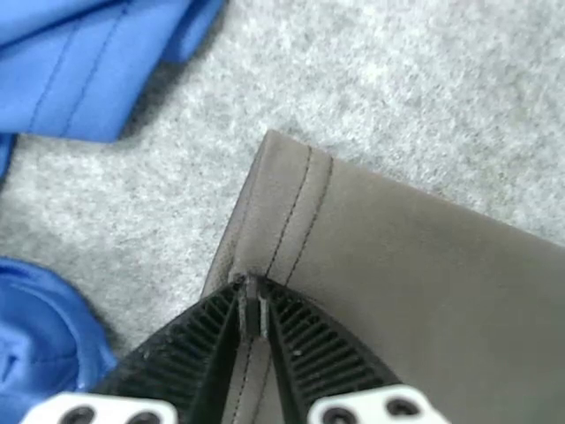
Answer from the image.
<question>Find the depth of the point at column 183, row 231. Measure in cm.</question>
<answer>approximately 12.0 centimetres</answer>
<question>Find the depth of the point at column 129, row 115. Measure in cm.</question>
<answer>approximately 10.4 centimetres</answer>
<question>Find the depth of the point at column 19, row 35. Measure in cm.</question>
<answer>approximately 9.3 centimetres</answer>
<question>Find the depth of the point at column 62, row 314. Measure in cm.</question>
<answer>approximately 10.8 centimetres</answer>
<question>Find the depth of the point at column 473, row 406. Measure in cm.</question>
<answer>approximately 13.5 centimetres</answer>
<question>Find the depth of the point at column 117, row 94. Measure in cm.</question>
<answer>approximately 10.0 centimetres</answer>
